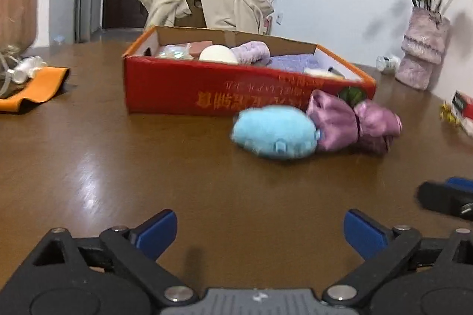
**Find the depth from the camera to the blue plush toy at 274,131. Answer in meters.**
It's roughly 0.267 m from the lens.

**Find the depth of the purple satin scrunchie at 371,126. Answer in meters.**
It's roughly 0.299 m from the lens.

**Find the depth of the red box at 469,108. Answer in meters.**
It's roughly 0.518 m from the lens.

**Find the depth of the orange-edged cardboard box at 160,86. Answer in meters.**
It's roughly 0.299 m from the lens.

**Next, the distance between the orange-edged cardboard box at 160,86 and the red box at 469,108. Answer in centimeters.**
Just about 63.9 cm.

